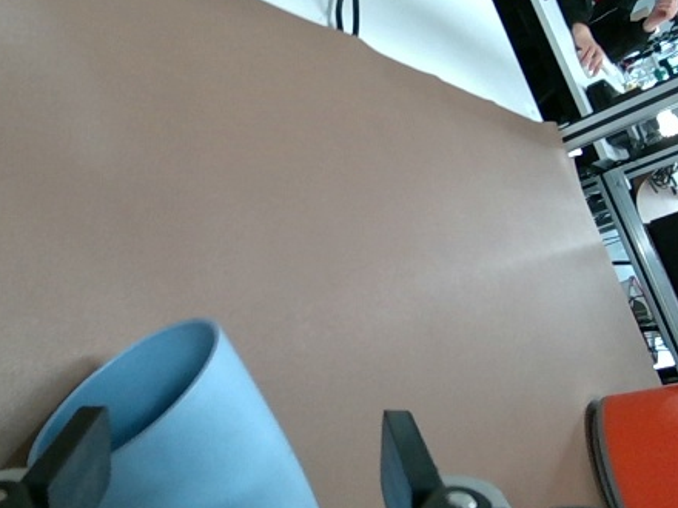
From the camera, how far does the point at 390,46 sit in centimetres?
65.0

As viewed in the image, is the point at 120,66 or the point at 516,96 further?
the point at 516,96

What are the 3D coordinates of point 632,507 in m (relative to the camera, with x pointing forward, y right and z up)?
(0.640, 0.294, -0.255)

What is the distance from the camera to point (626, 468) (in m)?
0.650

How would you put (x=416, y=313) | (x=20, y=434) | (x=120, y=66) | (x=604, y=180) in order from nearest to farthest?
(x=20, y=434)
(x=120, y=66)
(x=416, y=313)
(x=604, y=180)

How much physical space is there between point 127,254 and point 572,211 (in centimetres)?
90.5

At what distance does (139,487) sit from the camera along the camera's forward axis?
0.559 feet

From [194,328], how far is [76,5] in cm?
19.4

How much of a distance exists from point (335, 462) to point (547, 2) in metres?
1.886

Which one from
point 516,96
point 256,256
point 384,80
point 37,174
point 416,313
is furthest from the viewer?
point 516,96

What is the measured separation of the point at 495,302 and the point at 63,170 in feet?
1.516

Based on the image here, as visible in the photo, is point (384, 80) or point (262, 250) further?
point (384, 80)

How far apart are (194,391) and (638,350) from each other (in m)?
1.037

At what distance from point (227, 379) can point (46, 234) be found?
0.364ft

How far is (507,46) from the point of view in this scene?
1.138m

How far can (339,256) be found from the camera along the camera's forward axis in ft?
1.368

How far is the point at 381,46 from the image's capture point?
630mm

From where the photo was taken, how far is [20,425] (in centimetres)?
20.8

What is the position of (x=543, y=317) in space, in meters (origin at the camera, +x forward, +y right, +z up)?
(0.717, 0.234, -0.073)

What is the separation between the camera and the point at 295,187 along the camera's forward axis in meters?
0.401

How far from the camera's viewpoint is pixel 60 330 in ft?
0.763

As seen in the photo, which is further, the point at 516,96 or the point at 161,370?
the point at 516,96

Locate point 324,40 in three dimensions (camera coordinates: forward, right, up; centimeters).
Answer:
(51.2, -1.3, 18.5)
